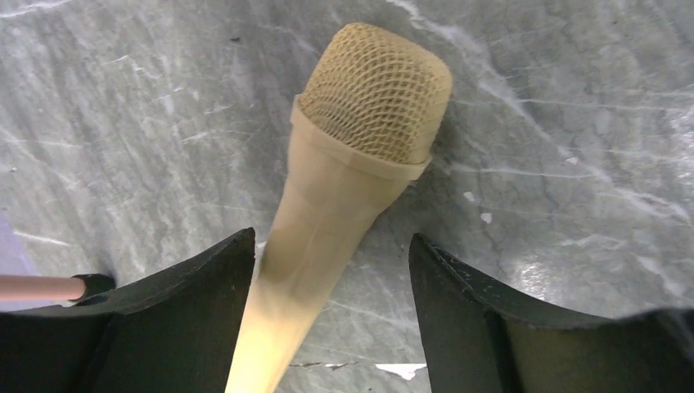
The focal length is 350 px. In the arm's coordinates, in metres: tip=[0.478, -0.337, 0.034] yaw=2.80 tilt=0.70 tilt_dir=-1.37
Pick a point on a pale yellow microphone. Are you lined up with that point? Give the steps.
Pale yellow microphone: at (360, 139)
Where the gripper would land if lowered vertically: (331, 240)
Offset right in the picture ≈ 0.023 m
Offset up in the picture ≈ 0.048 m
Picture right, in the arm's axes = (cos(yaw), sin(yaw)) = (cos(2.80), sin(2.80)) = (-0.942, 0.335)
Picture up, in the arm's axes = (-sin(yaw), cos(yaw)) = (-0.335, -0.942)
Move = offset right · picture right + offset up · picture up = 0.023 · (-0.942, 0.335) + 0.048 · (-0.335, -0.942) = (-0.038, -0.038) m
Target = tip + move = (0.478, -0.337) + (-0.038, -0.038) = (0.440, -0.375) m
Length of the move = √((-0.038)² + (-0.038)²) = 0.054 m
Lined up (within 0.02 m)? 0.054 ≥ 0.02, so no
